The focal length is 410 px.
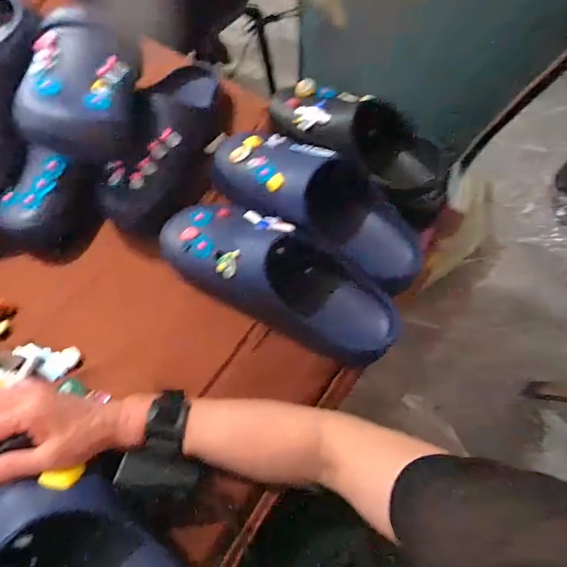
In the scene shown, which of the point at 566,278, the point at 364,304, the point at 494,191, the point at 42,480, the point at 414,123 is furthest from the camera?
the point at 494,191

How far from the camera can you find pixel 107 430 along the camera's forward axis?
14.49 inches

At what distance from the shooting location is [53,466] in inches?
13.25

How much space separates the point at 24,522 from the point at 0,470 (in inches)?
1.79

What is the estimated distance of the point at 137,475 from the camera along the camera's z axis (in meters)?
0.362

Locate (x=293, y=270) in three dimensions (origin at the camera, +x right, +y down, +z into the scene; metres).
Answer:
(0.011, -0.015, 0.485)

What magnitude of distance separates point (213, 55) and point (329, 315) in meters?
0.906

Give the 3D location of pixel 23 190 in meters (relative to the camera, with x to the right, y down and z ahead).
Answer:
(-0.308, -0.110, 0.482)

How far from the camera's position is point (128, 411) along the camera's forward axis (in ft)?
1.255

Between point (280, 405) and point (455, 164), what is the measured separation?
14.89 inches

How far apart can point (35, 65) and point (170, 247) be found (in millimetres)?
243

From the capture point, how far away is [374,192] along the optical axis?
0.508m

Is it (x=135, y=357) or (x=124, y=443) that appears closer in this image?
(x=124, y=443)

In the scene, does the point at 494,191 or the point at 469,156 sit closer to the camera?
the point at 469,156

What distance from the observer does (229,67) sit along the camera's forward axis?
3.535ft

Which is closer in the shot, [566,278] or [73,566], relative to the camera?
[73,566]

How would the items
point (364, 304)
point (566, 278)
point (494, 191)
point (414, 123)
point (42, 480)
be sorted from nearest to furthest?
point (42, 480) < point (364, 304) < point (414, 123) < point (566, 278) < point (494, 191)

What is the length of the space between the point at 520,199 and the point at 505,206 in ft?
0.128

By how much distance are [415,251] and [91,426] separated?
1.262 feet

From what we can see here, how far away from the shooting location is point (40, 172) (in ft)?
1.602

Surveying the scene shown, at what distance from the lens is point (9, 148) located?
49.7cm

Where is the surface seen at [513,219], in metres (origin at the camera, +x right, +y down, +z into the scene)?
(0.638, -0.176, 1.127)

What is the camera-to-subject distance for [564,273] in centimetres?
102.9
